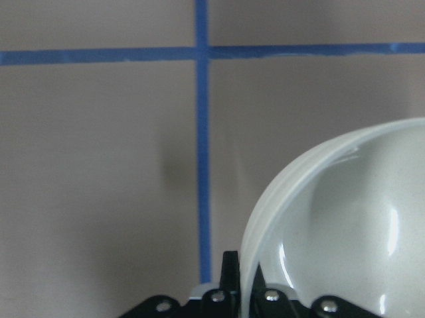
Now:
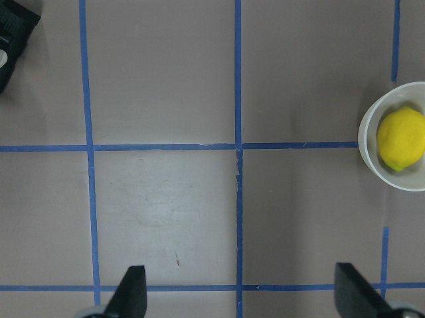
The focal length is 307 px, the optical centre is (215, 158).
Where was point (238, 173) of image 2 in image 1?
out of view
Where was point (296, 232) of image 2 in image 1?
out of view
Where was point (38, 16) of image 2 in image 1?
out of view
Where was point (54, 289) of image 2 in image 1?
out of view
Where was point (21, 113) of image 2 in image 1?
out of view
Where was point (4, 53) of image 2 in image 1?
out of view
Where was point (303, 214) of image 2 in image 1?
out of view
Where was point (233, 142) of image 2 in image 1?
out of view
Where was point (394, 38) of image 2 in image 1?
out of view
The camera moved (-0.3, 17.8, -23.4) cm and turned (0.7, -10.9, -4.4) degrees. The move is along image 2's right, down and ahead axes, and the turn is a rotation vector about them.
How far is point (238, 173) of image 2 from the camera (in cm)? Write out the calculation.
Match in image 1: out of view, so can't triangulate
Estimated depth ≈ 49.9 cm
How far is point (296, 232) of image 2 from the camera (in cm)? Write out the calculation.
Match in image 1: out of view, so can't triangulate
Estimated depth ≈ 50.8 cm
